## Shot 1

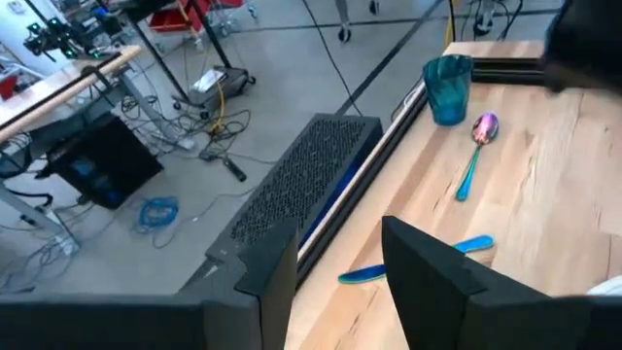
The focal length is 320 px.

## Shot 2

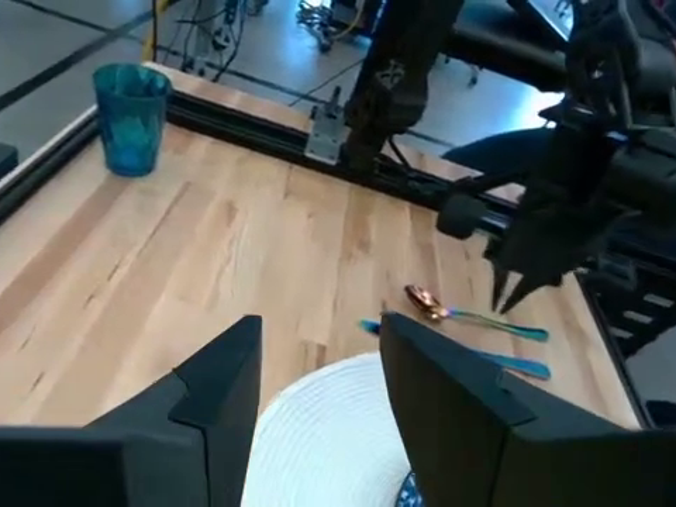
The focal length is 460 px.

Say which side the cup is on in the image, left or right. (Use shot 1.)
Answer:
right
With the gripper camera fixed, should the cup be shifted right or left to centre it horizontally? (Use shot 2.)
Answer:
right
